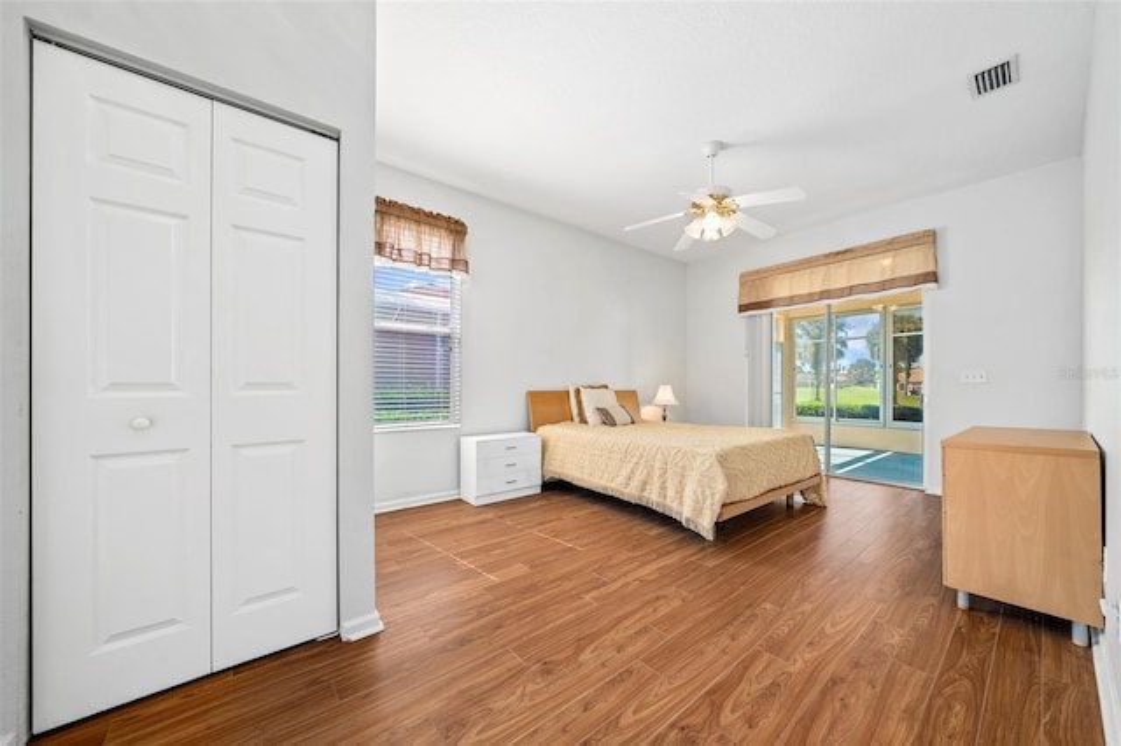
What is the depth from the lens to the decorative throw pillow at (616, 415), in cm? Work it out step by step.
Edges: (594, 409), (634, 421)
True size across the view ≈ 41.8 cm
Size in pixels = √((634 - 594)² + (421 - 409)²) = 42 px
Focal length ≈ 460 px
Distance from the camera = focal length · true size / size in pixels = 460 · 41.8 / 42 = 457.8 cm
